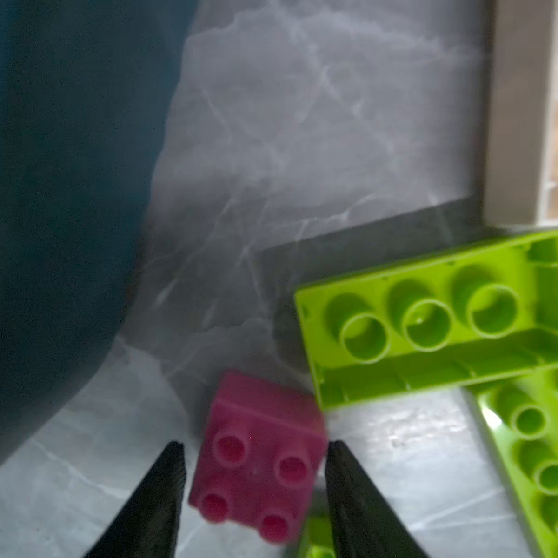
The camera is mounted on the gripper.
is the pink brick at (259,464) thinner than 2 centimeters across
no

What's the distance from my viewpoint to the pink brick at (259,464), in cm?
about 8.3 centimeters

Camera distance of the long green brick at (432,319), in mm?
about 81 millimeters

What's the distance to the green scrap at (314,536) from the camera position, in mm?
about 99 millimeters

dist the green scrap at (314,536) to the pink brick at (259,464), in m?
about 0.039 meters

